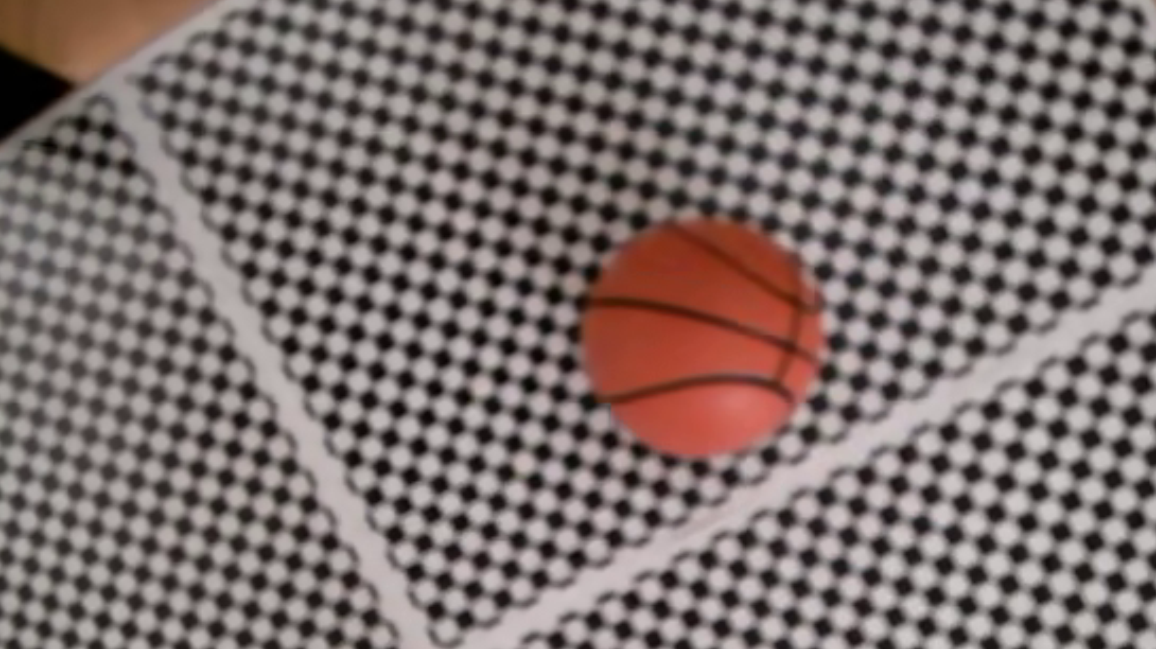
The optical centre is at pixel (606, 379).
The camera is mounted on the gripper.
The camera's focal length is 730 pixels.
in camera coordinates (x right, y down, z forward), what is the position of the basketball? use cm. [2.1, -1.0, 16.9]
